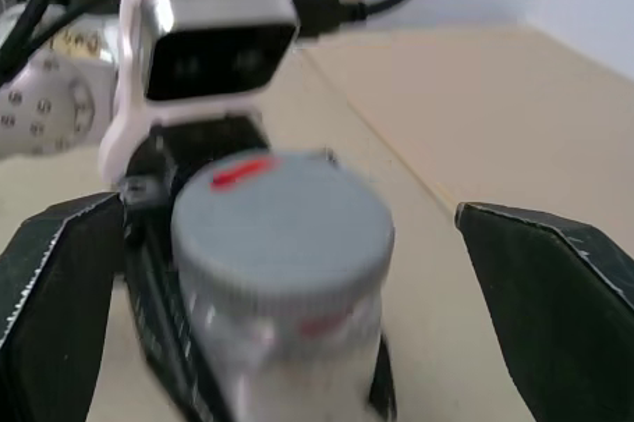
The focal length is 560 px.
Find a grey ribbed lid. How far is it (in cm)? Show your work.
Location: (287, 240)
Edges: (172, 234), (393, 234)
Size in pixels = 393 - 172 = 221 px
Actual size ~ 4.6 cm
Distance from the camera = focal length * actual size / size in pixels = 560 * 4.6 / 221 = 11.7 cm
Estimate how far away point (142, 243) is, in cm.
15.7
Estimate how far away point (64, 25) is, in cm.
18.7
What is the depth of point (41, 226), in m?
0.077
